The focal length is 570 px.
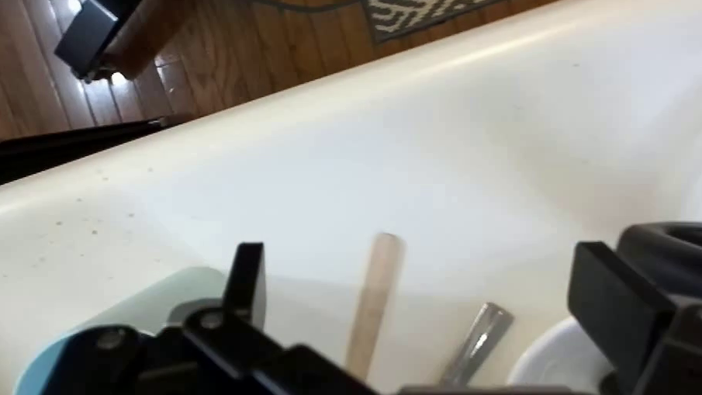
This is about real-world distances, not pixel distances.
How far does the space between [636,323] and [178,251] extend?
0.264m

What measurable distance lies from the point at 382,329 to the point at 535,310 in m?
0.091

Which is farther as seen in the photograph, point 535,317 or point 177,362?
point 535,317

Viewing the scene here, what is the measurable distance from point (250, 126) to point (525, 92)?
6.08 inches

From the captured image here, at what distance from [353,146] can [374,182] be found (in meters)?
0.024

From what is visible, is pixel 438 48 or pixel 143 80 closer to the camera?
pixel 438 48

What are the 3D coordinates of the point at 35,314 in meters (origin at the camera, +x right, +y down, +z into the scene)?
(-0.197, 0.073, 0.343)

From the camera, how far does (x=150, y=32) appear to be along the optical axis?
1.195 metres

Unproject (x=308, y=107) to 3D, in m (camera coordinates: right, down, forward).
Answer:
(-0.025, -0.051, 0.323)

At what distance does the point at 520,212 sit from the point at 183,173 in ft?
0.645

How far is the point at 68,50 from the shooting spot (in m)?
1.085

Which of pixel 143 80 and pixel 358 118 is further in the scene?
pixel 143 80

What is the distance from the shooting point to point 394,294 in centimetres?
34.2

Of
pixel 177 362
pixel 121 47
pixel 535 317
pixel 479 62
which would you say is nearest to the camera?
pixel 177 362

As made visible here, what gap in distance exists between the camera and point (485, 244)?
33.7cm

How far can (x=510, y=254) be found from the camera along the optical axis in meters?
0.338

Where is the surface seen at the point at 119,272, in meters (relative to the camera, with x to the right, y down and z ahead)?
(-0.141, 0.046, 0.339)

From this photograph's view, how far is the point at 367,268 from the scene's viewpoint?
1.111ft

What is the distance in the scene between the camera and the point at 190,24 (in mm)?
1191

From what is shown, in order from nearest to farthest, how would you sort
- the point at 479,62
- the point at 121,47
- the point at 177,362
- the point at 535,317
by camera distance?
the point at 177,362, the point at 479,62, the point at 535,317, the point at 121,47

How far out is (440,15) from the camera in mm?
1190

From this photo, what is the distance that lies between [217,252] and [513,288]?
177mm

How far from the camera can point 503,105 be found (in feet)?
1.055
